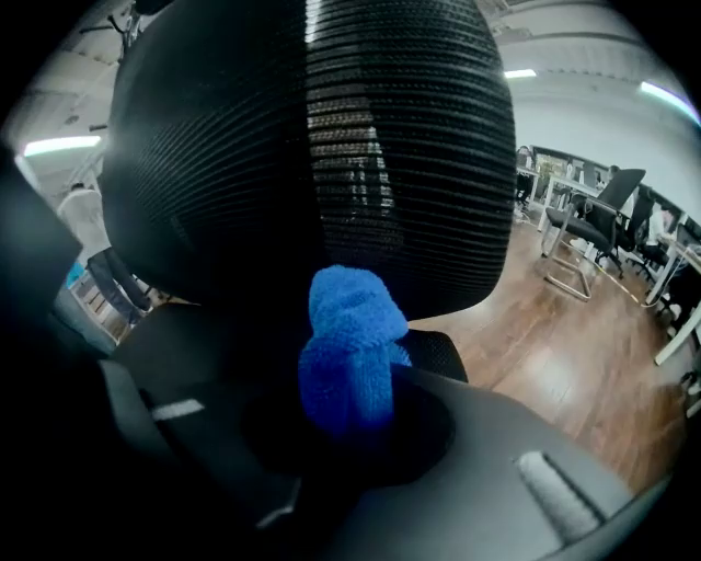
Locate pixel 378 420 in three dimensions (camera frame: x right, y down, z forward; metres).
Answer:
(0.012, 0.063, 0.061)

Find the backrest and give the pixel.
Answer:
(307,144)

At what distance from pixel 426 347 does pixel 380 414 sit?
0.07 meters

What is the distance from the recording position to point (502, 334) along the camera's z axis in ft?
1.95

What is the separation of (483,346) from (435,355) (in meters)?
0.72

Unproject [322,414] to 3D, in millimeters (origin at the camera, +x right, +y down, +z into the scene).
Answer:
(-14, 62, 63)

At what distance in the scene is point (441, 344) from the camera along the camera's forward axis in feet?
0.39

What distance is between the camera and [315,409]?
0.06 metres

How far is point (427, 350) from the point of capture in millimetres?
116

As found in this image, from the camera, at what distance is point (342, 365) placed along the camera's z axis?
0.07m

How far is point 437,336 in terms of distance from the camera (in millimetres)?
124

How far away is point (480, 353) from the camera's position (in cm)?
56.0

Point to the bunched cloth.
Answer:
(348, 352)

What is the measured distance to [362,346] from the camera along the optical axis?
0.07 m
